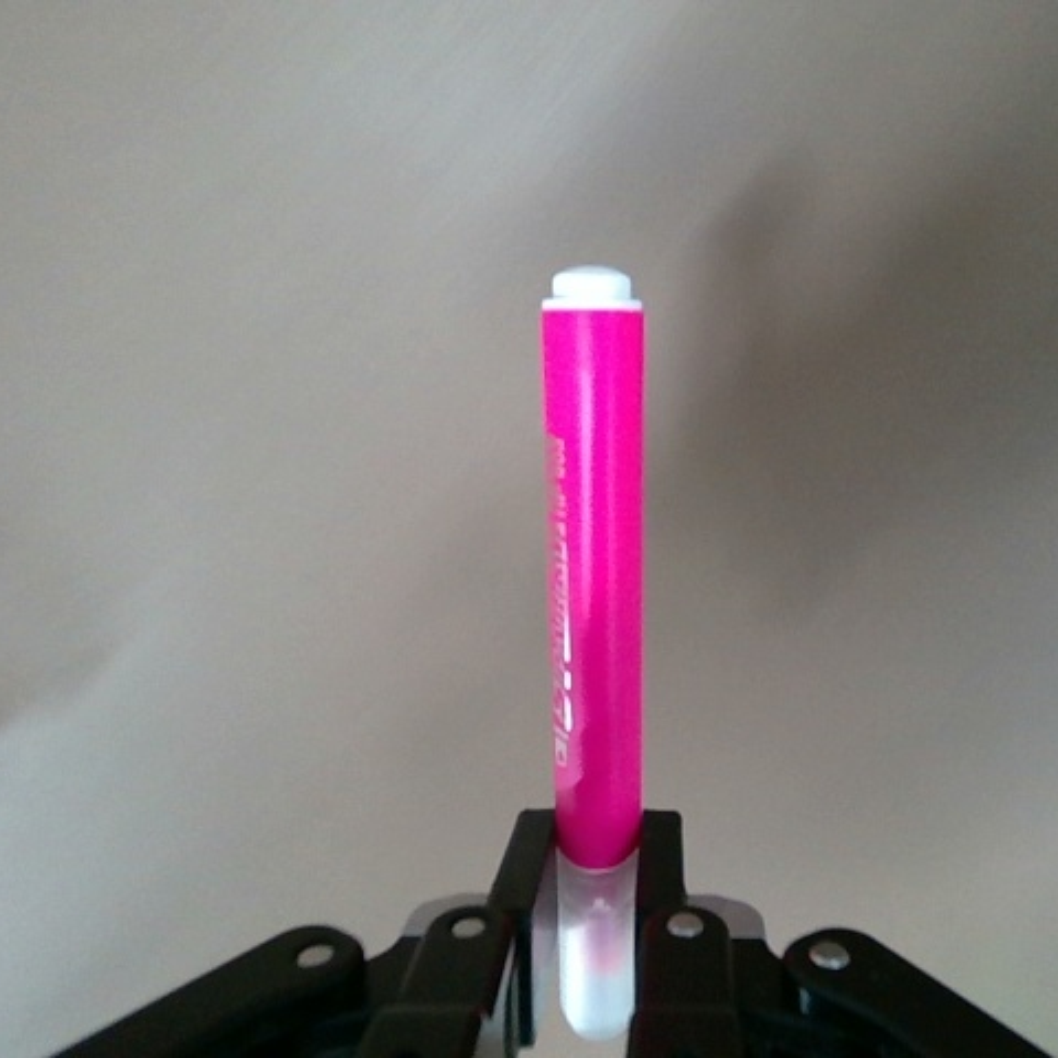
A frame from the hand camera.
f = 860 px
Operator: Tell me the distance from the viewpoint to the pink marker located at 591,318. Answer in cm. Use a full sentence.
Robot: The pink marker located at 591,318 is at a depth of 11.8 centimetres.
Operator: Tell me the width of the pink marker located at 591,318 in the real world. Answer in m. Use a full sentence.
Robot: From the image, the width of the pink marker located at 591,318 is estimated at 0.014 metres.
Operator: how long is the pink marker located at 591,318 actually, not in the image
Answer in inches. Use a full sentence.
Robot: The physical length of the pink marker located at 591,318 comes to roughly 3.8 inches.
